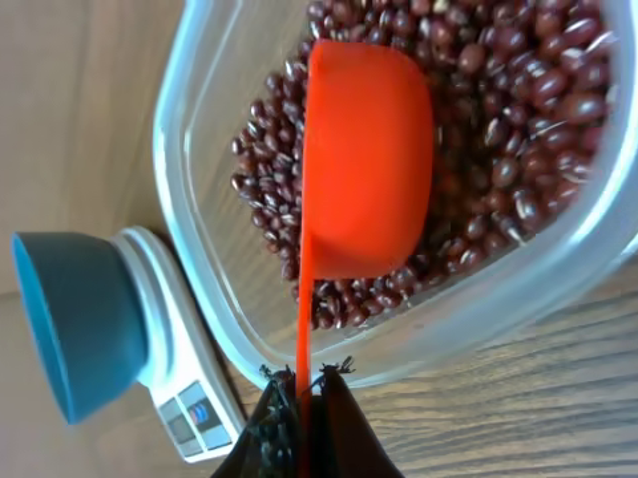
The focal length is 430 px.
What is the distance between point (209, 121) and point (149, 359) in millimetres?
204

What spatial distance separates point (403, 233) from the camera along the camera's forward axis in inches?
4.12

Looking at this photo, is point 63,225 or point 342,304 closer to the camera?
point 342,304

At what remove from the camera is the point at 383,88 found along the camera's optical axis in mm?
102

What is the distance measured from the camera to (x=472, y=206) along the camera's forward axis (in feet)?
0.372

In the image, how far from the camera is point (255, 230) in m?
0.266

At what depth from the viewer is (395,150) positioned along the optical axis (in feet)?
0.328

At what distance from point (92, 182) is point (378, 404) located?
468 millimetres

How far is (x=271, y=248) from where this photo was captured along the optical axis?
6.97 inches

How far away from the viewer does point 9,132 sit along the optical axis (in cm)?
52.9

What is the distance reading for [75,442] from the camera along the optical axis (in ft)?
3.216

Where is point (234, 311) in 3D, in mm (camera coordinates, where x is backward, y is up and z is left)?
(-310, -52, 61)

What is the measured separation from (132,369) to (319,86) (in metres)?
0.320

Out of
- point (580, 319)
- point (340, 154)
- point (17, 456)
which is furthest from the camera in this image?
point (17, 456)

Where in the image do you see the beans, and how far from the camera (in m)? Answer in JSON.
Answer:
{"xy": [523, 120], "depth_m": 0.097}

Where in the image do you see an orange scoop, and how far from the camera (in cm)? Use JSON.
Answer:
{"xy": [362, 158], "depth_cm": 9.9}

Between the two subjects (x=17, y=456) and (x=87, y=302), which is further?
(x=17, y=456)

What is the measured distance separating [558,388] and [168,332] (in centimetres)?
28.7

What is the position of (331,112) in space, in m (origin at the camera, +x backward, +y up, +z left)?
(-0.099, 0.029, -0.003)

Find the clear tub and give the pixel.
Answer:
(523, 306)
